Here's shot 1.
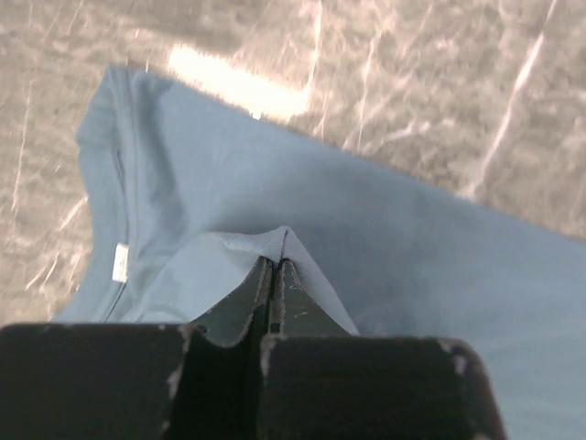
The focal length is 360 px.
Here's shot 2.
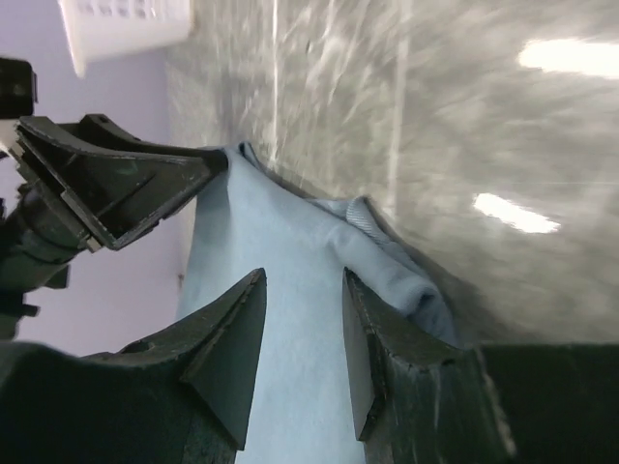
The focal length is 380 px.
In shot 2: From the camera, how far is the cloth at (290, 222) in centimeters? 18.8 cm.
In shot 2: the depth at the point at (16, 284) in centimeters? 29.8 cm.
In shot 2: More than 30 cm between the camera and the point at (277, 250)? No.
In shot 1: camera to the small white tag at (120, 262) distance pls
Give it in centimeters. 24.4 cm.
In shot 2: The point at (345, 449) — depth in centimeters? 15.2 cm.
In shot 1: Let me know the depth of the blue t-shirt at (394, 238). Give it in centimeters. 23.6 cm.
